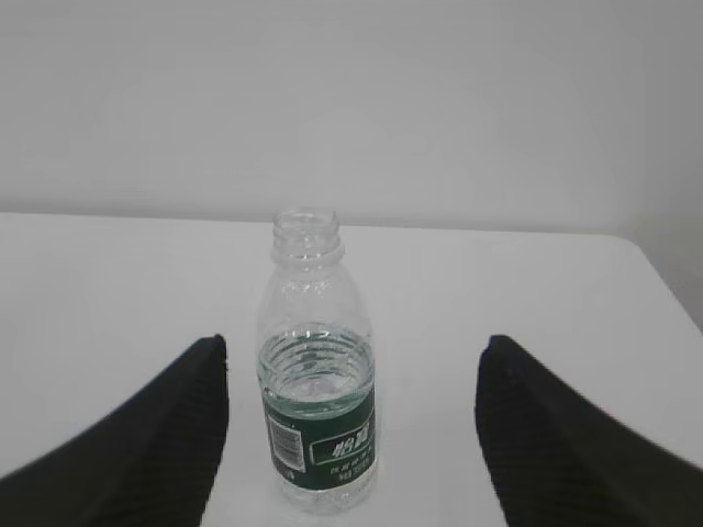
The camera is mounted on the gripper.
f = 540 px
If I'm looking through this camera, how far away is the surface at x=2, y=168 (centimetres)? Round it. approximately 62 centimetres
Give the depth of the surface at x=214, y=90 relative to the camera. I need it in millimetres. approximately 546 millimetres
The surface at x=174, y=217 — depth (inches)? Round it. approximately 25 inches
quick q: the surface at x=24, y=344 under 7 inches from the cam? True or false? false
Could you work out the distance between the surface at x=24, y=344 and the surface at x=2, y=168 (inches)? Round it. approximately 11 inches
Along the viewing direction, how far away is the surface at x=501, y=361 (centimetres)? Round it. approximately 10 centimetres
